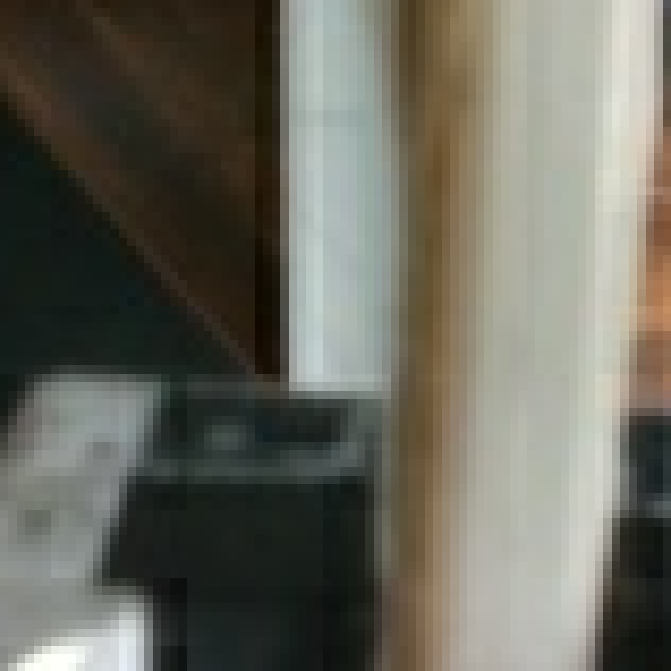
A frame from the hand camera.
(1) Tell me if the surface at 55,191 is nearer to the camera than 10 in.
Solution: no
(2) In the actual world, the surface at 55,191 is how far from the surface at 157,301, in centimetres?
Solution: Measured in 3D, the distance from the surface at 55,191 to the surface at 157,301 is 6.9 cm.
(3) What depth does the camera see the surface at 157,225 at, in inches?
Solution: The z-distance from the camera to the surface at 157,225 is 14.2 in.
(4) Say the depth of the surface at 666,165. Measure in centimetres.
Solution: The depth of the surface at 666,165 is 21.2 cm.
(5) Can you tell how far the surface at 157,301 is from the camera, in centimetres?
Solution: From the lens, the surface at 157,301 is about 61.4 cm away.
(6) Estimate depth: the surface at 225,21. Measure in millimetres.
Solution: The distance from the camera to the surface at 225,21 is 364 mm.
